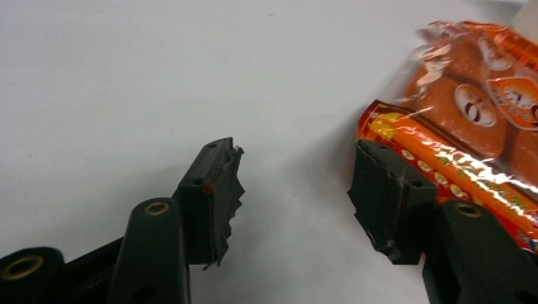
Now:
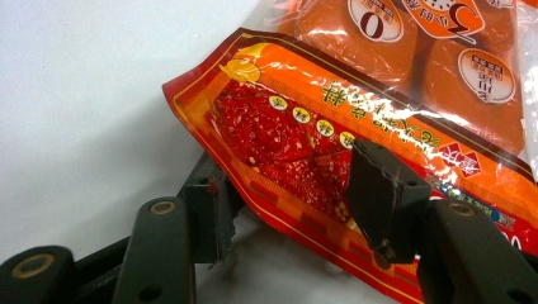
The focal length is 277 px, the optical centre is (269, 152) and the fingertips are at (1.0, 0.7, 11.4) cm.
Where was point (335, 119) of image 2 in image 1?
[446, 174]
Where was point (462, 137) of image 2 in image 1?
out of view
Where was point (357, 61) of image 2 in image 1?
[462, 136]
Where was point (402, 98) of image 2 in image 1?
[497, 168]
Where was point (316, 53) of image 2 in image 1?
[433, 126]
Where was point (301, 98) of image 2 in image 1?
[421, 153]
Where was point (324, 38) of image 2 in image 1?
[437, 116]
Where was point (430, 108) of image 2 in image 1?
[519, 179]
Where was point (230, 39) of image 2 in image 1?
[372, 106]
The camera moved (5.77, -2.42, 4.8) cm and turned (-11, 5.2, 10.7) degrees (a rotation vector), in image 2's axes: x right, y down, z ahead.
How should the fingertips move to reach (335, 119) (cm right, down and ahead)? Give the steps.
In image 1: (446, 174)
Lens distortion: small
Without the rotation = (446, 174) rotated by (11, -5.2, -10.7) degrees = (411, 91)
Disparity in x = 411 - 335 = 76 px
Pixels from centre = 411 - 269 = 142 px
Depth = (focal length * move right - pixels from centre * move ahead) / disparity = (277 * 5.77 - 142 * 4.8) / 76 = (1598.29 - 681.6) / 76 = 916.69 / 76 = 12.1 cm
Right of the camera = (x - centre x) * depth / focal length = (335 - 269) * 12.1 / 277 = 2.9 cm
Down from the camera = (y - centre y) * depth / focal length = (119 - 152) * 12.1 / 277 = -1.4 cm
Offset = (right, down, depth) - fingertips = (2.9, -1.4, 12.1) - (1.0, 0.7, 11.4) = (1.9, -2.1, 0.7) cm
Between the fingers? no
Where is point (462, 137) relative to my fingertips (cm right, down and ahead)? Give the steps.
In image 1: out of view, so can't triangulate
Estimated depth ≈ 13.6 cm
Right of the camera = (x - centre x) * depth / focal length = (462 - 269) * 13.6 / 277 = 9.5 cm
Down from the camera = (y - centre y) * depth / focal length = (137 - 152) * 13.6 / 277 = -0.7 cm
Offset = (right, down, depth) - fingertips = (9.5, -0.7, 13.6) - (1.0, 0.7, 11.4) = (8.5, -1.4, 2.2) cm
Between the fingers? no
